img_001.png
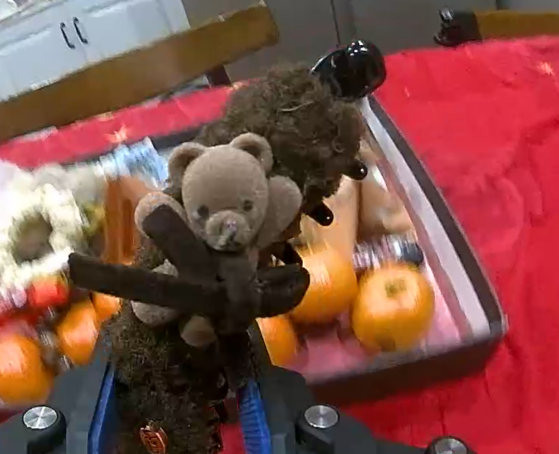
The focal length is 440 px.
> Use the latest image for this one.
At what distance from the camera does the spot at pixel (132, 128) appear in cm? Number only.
41.0
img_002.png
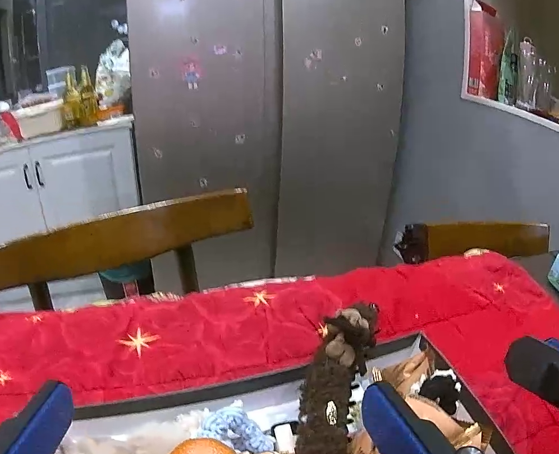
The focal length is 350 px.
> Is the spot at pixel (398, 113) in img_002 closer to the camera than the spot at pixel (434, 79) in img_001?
no
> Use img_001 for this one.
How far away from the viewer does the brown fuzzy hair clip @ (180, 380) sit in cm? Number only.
9.7
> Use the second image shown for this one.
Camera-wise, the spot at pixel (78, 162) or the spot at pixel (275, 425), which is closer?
spot at pixel (275, 425)
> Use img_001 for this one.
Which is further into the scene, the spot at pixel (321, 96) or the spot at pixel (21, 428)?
spot at pixel (321, 96)
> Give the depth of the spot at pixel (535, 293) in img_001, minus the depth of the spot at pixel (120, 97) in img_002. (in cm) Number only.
-110.4
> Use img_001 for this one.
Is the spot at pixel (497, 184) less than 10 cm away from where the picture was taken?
no
